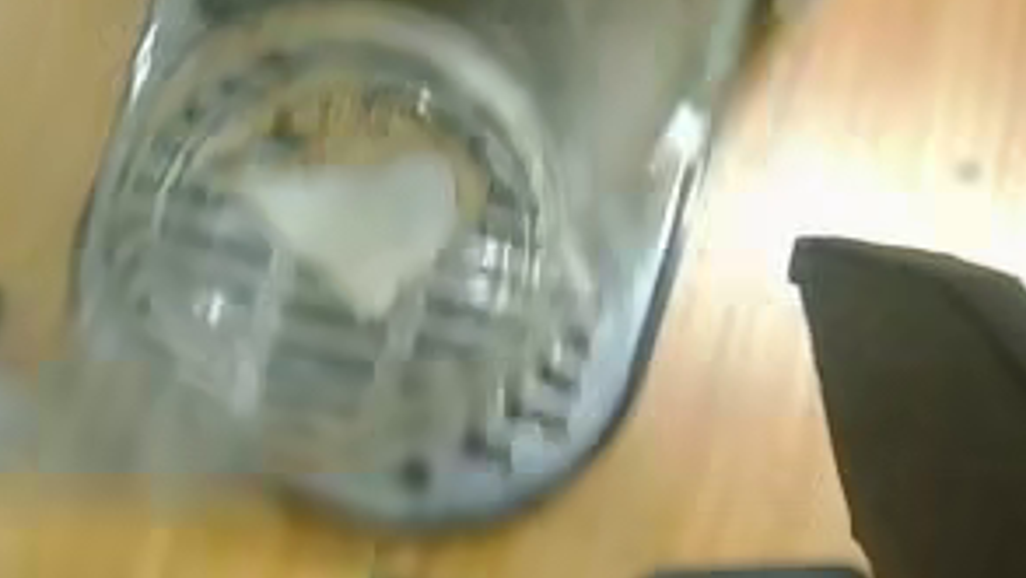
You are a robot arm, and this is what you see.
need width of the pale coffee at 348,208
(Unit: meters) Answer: I'd say 0.024 metres.
